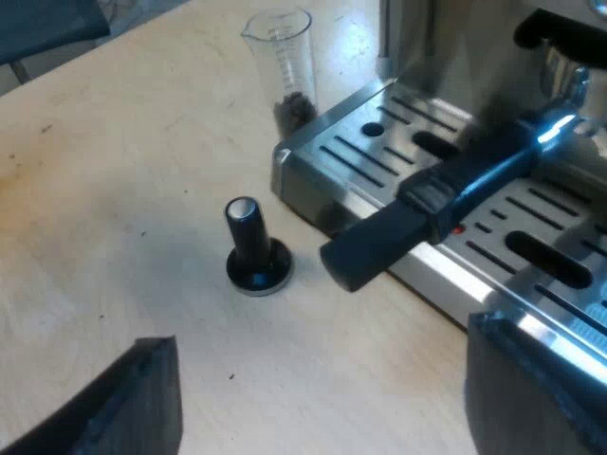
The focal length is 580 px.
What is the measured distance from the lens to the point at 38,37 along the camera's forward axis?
1.25 metres

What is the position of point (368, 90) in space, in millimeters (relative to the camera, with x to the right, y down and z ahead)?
(47, -124, 488)

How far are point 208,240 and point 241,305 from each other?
0.07 metres

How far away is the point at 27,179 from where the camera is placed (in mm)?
548

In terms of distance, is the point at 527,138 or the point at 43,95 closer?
the point at 527,138

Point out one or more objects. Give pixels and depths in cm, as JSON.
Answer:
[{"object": "black knob", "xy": [254, 248], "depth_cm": 40.8}]

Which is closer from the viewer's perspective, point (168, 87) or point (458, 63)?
point (458, 63)

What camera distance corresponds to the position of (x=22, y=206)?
52.5 cm

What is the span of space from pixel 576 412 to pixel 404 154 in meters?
0.36

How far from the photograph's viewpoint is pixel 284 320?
41.4cm

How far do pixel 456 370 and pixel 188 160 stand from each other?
12.16 inches

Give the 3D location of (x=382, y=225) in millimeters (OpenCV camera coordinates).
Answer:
(31, -6, 254)

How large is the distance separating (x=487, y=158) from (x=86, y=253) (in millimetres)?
342

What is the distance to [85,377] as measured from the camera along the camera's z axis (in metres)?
0.40

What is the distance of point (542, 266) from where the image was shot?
0.36m

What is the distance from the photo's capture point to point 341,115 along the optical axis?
470 millimetres

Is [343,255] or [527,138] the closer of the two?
[343,255]

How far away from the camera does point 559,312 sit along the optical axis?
0.33m
